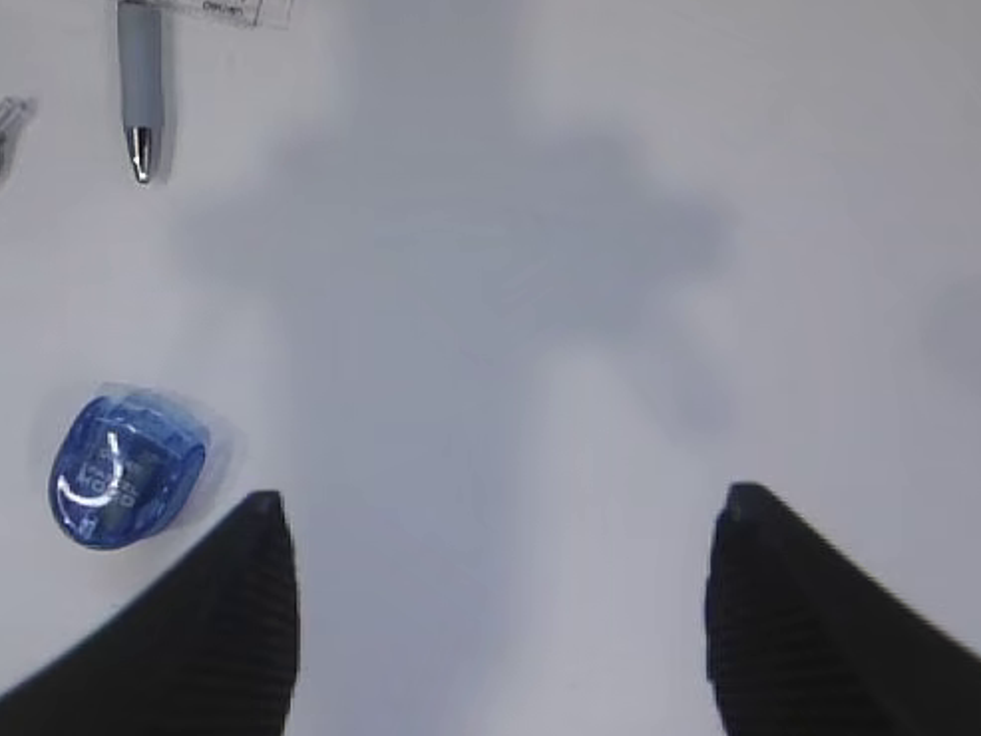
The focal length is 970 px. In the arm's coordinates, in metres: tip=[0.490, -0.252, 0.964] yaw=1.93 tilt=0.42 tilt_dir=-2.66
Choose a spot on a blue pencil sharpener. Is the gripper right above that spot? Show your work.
Blue pencil sharpener: at (132, 456)
Where the gripper would land: (516, 386)
Error right in the image ≈ -0.110 m
Error up in the image ≈ -0.017 m
Image right, in the arm's axes = (cos(yaw), sin(yaw)) = (cos(1.93), sin(1.93)) = (-0.352, 0.936)
Image up, in the arm's axes = (-sin(yaw), cos(yaw)) = (-0.936, -0.352)
Move = error right × image right + error up × image up = -0.110 × (-0.352, 0.936) + (-0.017) × (-0.936, -0.352) = (0.055, -0.097) m
Target = tip + move = (0.490, -0.252) + (0.055, -0.097) = (0.545, -0.349) m
Distance to move = √(0.055² + (-0.097)²) = 0.112 m
Lined up (within 0.02 m)? 0.112 ≥ 0.02, so no
